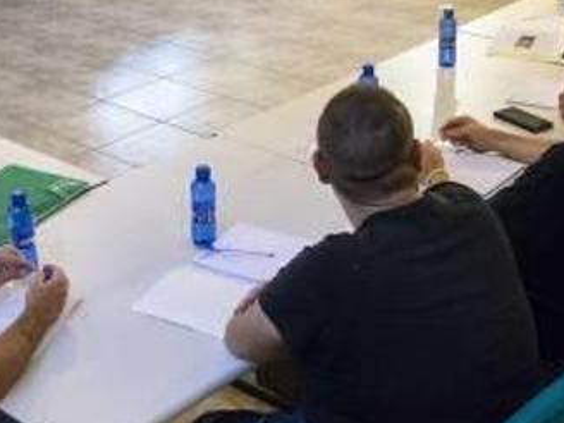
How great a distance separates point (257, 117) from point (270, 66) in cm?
257

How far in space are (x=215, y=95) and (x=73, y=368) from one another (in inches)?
140

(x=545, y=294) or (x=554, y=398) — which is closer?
(x=554, y=398)

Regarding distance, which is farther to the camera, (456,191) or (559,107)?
(559,107)

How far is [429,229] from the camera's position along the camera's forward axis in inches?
84.5

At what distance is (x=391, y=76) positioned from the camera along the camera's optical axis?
13.2 feet

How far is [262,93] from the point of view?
587 centimetres

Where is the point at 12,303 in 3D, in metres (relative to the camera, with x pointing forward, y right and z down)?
(2.65, -0.58, 0.20)

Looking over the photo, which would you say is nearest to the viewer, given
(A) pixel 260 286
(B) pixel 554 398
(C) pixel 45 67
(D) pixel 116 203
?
(B) pixel 554 398

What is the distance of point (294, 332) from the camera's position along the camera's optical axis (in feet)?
7.17

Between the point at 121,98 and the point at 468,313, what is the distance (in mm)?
3895

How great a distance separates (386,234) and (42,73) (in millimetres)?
4318

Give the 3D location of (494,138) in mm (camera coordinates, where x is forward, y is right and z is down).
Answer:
(3379, 569, -199)

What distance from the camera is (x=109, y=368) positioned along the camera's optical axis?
7.94 feet

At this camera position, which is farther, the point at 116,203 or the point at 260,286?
the point at 116,203

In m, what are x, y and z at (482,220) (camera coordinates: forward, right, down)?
(2.22, 0.35, 0.02)

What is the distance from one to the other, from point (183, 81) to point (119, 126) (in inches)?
25.6

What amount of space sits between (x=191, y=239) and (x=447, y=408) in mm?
958

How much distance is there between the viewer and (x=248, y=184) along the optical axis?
3.24 metres

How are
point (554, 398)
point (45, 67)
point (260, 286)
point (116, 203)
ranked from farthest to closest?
point (45, 67) > point (116, 203) > point (260, 286) > point (554, 398)

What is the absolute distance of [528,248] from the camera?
284cm

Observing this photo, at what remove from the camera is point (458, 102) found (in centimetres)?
382

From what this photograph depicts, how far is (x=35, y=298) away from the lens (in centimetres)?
248
